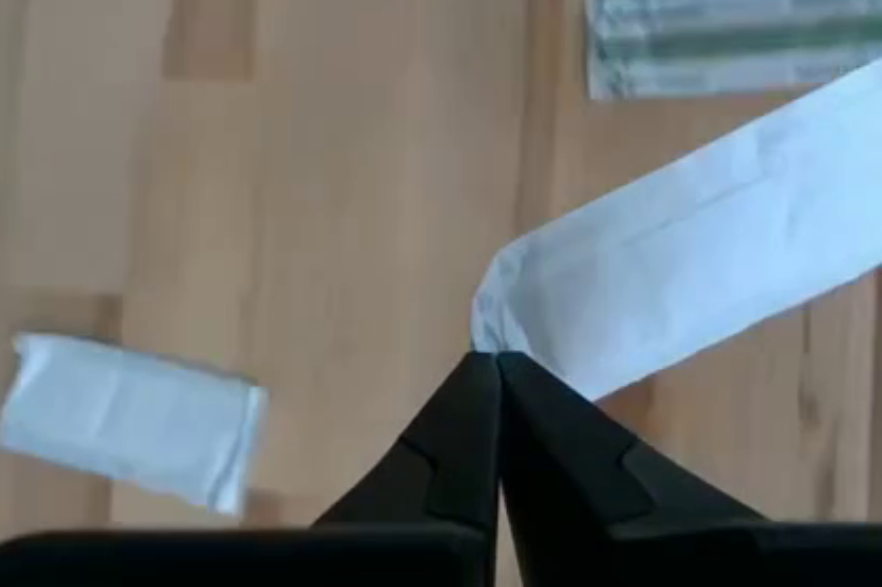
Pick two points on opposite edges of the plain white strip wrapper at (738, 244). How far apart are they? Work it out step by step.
Physical size ≈ 3.4 cm
Edge pixels: (693, 153), (772, 312)
Size in the image = √((772 − 693)² + (312 − 153)²) = 178 px
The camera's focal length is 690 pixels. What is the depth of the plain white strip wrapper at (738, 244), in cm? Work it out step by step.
Depth = focal length × physical size / size in the image = 690 × 3.4 / 178 = 13.2 cm
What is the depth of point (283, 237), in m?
0.211
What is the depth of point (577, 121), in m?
0.198
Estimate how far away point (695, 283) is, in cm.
12.9
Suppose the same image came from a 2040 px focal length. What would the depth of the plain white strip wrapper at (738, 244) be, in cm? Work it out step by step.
Depth = focal length × physical size / size in the image = 2040 × 3.4 / 178 = 39.0 cm
